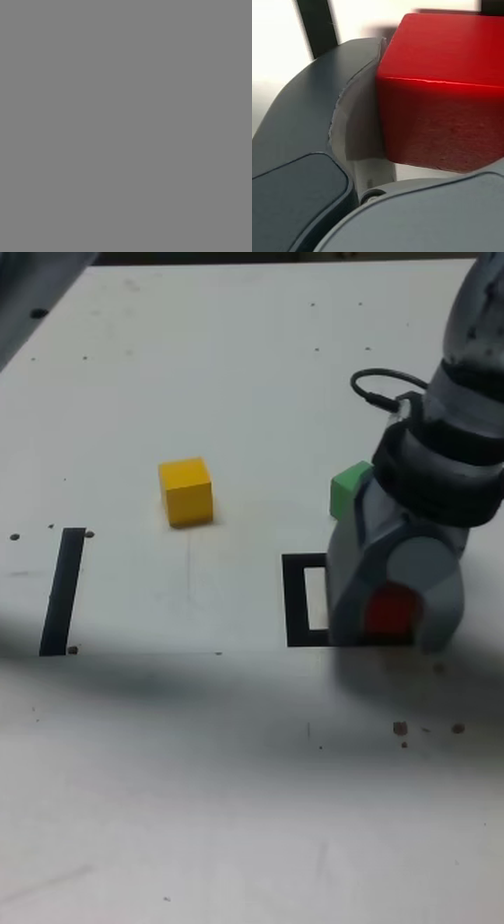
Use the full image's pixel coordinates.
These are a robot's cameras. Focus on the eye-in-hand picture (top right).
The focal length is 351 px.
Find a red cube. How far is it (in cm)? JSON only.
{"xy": [448, 92], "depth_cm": 9.8}
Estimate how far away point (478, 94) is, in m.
0.096
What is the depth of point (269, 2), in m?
0.160
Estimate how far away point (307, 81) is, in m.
0.097
